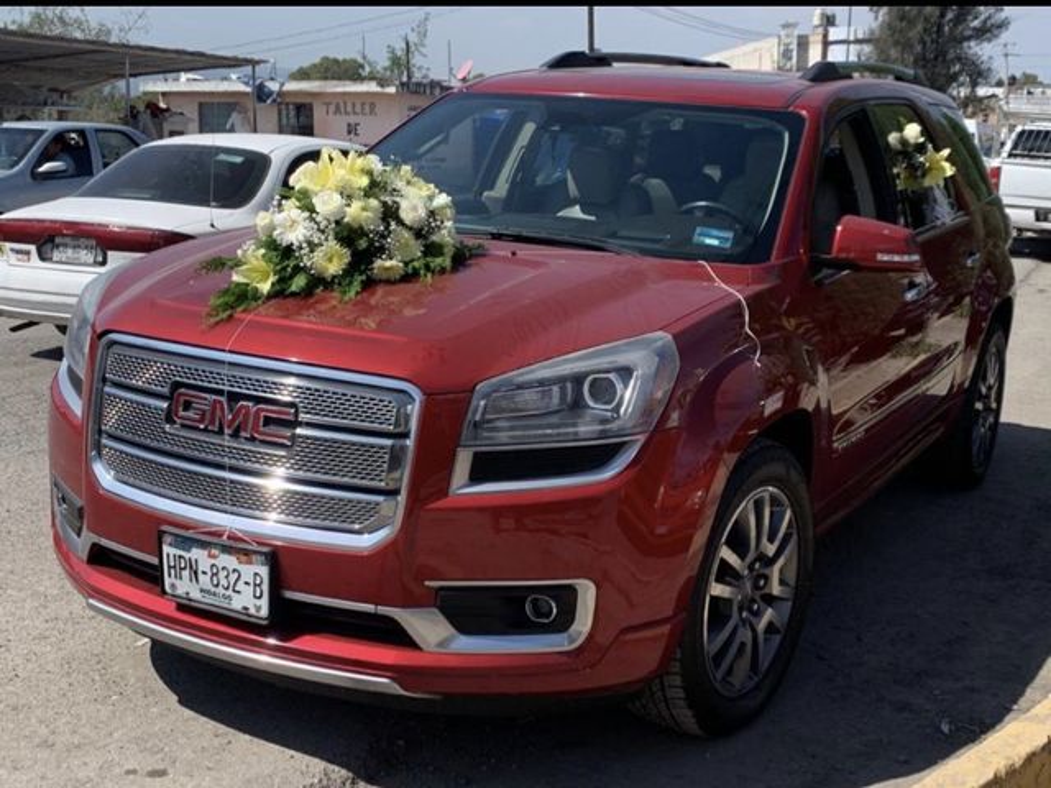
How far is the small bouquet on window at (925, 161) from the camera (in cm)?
523.0
